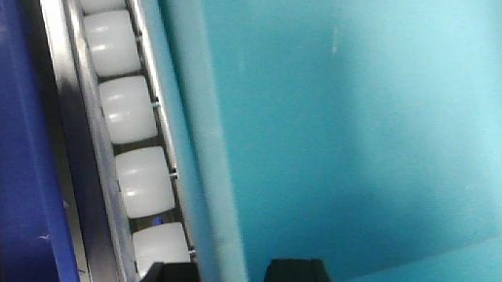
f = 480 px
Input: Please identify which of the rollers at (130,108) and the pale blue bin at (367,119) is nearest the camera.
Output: The pale blue bin, by the look of it.
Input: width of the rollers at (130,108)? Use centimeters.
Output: 2.4 centimeters, roughly.
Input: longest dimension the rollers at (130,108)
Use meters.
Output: Around 0.034 meters long.
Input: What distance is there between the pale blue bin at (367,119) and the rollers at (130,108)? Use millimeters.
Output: The distance is about 117 millimeters.
